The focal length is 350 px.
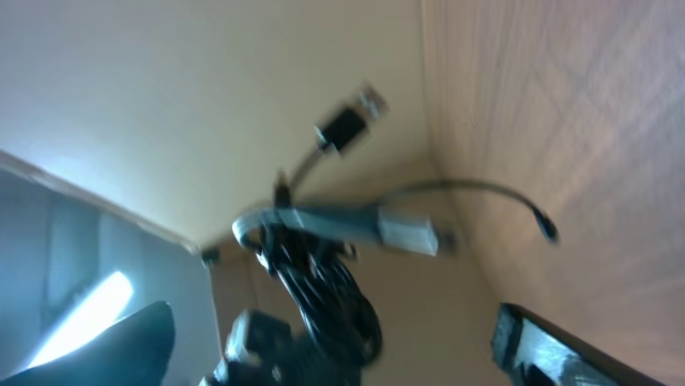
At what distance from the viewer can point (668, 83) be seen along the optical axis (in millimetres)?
181

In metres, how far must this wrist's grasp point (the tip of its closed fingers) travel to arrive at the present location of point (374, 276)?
0.819

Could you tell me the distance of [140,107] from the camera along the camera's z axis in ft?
1.923

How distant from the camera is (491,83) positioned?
39.9cm

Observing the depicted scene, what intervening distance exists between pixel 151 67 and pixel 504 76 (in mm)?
494

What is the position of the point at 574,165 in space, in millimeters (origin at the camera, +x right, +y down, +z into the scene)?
(201, -23, 294)

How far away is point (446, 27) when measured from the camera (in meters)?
0.476

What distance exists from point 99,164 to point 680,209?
823 mm

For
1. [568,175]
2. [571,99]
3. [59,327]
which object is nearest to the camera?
[571,99]

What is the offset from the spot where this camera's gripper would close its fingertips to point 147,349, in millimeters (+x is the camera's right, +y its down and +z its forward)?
(-45, 2, -14)

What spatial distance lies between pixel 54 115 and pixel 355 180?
669 millimetres

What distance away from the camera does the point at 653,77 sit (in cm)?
18.8

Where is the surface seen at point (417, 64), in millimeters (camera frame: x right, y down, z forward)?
(152, -244, 666)

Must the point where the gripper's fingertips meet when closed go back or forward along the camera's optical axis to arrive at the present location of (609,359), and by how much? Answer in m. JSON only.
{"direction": "back", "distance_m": 0.030}

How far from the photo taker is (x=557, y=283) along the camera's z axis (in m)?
0.419

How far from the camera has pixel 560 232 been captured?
363 mm

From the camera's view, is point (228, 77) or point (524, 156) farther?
point (228, 77)

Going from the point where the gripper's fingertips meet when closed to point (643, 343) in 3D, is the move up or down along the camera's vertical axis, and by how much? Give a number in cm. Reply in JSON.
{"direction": "down", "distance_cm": 9.1}

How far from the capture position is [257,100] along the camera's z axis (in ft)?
2.097

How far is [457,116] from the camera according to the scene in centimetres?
58.3

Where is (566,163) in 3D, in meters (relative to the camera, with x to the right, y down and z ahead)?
(0.201, -0.025, 0.304)

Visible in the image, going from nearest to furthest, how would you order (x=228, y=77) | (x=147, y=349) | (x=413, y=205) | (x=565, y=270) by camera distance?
(x=147, y=349)
(x=565, y=270)
(x=228, y=77)
(x=413, y=205)

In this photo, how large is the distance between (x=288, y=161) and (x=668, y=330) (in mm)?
701

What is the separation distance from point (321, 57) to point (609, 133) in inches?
18.00

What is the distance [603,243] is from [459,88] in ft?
0.999

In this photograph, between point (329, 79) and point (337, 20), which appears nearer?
point (337, 20)

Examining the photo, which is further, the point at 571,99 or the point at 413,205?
the point at 413,205
